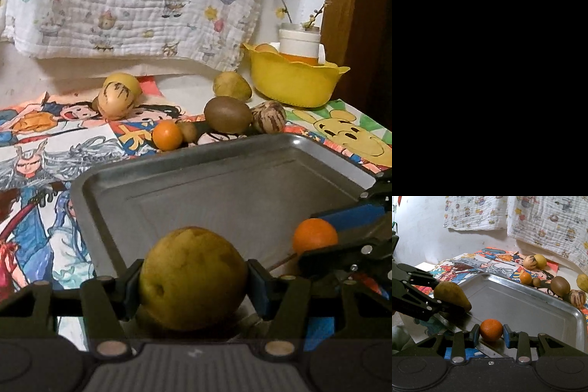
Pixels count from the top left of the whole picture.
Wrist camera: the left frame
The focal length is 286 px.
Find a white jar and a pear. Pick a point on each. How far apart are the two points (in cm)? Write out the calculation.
White jar: at (299, 41), depth ≈ 45.0 cm
Pear: at (192, 278), depth ≈ 11.6 cm
Gap in the image plane ≈ 37.7 cm
Depth gap = 45.0 - 11.6 = 33.4 cm
Straight-line distance = √(gap in the image plane² + depth gap²) = √(37.7² + 33.4²) = 50.4 cm
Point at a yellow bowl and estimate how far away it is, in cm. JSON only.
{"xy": [293, 81], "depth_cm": 46.5}
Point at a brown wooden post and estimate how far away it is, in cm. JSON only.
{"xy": [344, 6], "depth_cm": 47.1}
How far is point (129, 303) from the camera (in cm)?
10.7
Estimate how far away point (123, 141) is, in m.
0.324
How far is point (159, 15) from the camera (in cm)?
41.6
